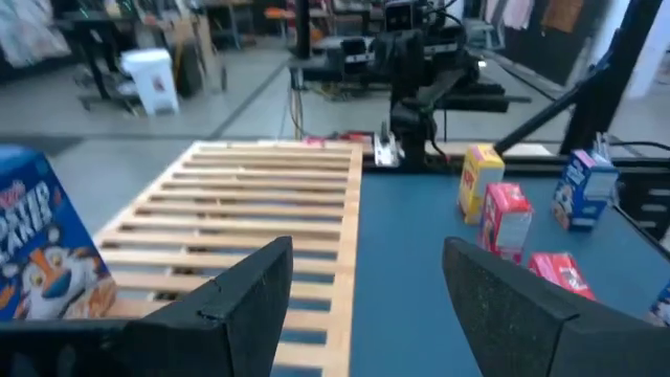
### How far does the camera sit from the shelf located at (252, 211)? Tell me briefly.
Along the camera's viewing axis, the shelf located at (252, 211) is 0.36 metres out.

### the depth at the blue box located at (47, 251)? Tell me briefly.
The blue box located at (47, 251) has a depth from the camera of 0.20 metres.

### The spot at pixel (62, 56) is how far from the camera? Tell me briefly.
In this image, the depth of the spot at pixel (62, 56) is roughly 4.87 metres.

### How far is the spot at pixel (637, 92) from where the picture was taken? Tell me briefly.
Along the camera's viewing axis, the spot at pixel (637, 92) is 3.55 metres out.

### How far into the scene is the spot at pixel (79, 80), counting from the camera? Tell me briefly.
The spot at pixel (79, 80) has a depth from the camera of 4.46 metres.

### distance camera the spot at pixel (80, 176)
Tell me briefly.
The camera is separated from the spot at pixel (80, 176) by 2.55 metres.

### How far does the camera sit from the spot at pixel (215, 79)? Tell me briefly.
The z-distance from the camera to the spot at pixel (215, 79) is 4.81 metres.

